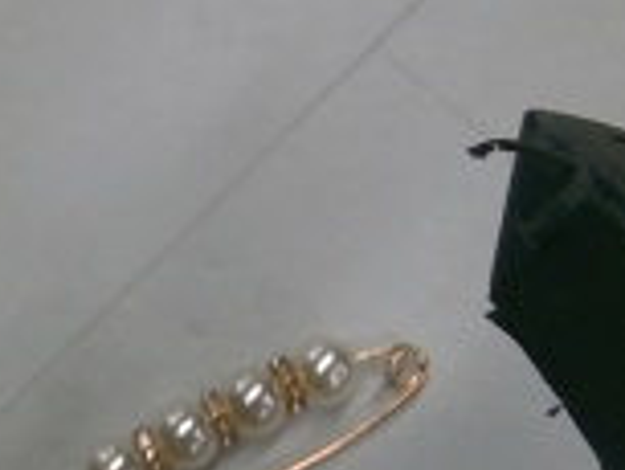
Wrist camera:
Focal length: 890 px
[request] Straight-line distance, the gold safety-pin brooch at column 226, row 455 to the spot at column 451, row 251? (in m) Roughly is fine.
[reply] 0.05 m.
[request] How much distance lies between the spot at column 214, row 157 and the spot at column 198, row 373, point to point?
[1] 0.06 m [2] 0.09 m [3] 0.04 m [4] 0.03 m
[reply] 3
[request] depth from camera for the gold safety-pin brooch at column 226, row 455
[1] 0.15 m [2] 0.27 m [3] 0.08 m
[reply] 1
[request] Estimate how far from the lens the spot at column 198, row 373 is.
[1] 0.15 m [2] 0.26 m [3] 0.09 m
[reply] 1
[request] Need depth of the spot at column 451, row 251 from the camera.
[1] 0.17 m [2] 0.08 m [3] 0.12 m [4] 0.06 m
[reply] 1
